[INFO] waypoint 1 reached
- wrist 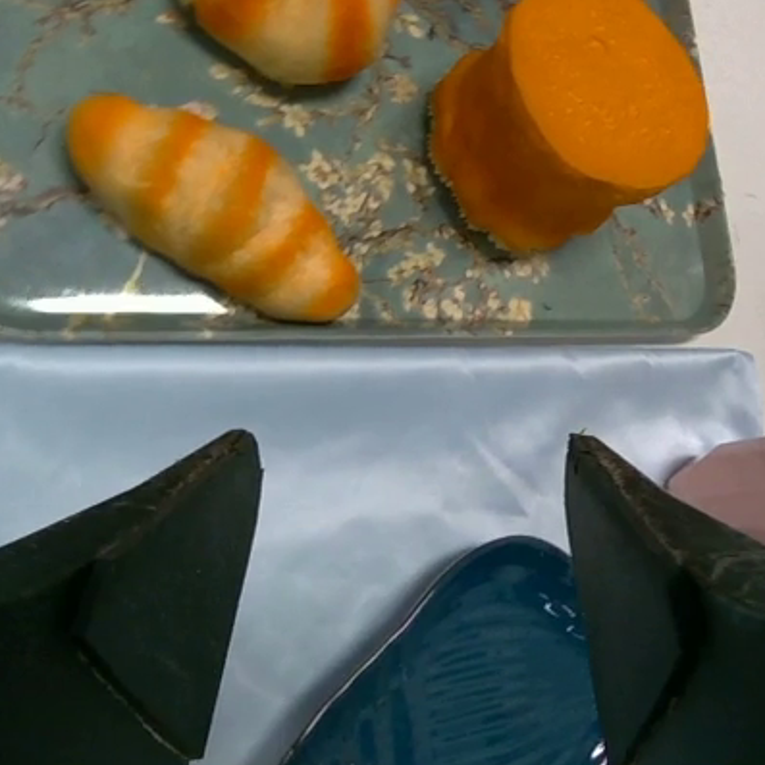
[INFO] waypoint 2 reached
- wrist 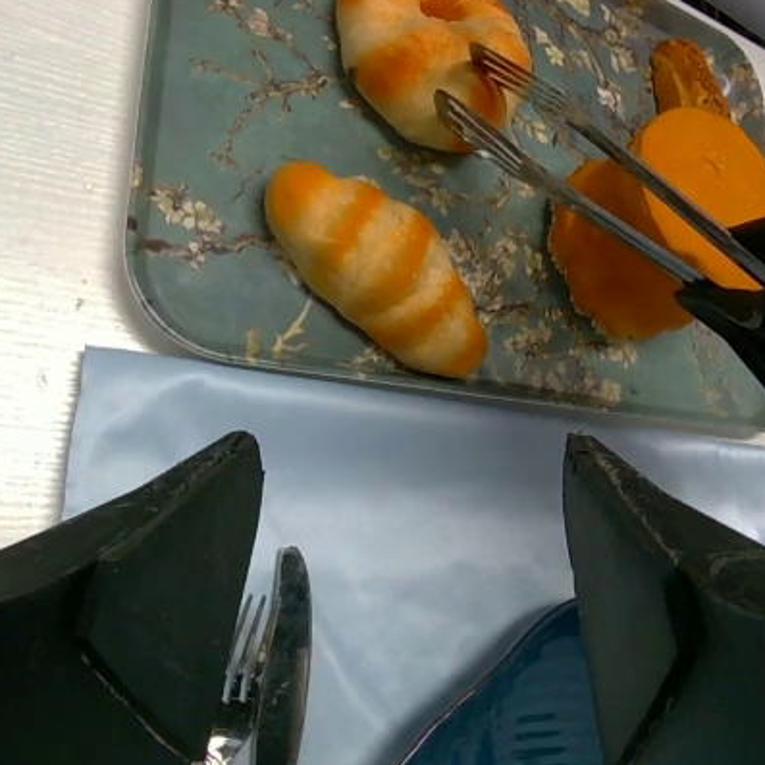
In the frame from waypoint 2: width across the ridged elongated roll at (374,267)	61 millimeters
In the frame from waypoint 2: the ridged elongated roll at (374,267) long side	128 millimeters
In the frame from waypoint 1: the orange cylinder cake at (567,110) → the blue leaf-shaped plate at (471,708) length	271 millimeters
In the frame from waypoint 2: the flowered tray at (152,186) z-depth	325 millimeters
